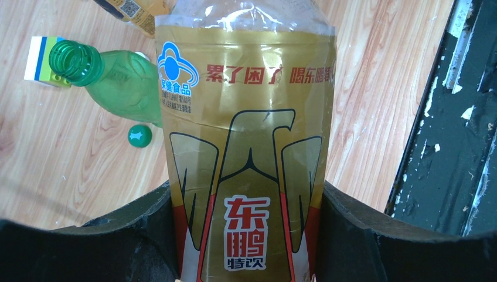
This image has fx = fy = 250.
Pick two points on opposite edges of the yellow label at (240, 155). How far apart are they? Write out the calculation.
Actual size ≈ 6.2 cm
Edges: (166, 153), (326, 159)
Apparent size = √((326 - 166)² + (159 - 153)²) = 160 px
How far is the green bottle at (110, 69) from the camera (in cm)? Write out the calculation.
Actual size ≈ 4.8 cm
Edges: (101, 106), (116, 50)
Apparent size = √((116 - 101)² + (106 - 50)²) = 58 px
Depth = focal length × actual size / apparent size = 250 × 4.8 / 58 = 20.7 cm
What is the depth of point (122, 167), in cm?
34.1
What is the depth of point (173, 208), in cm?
9.7
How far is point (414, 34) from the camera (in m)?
0.267
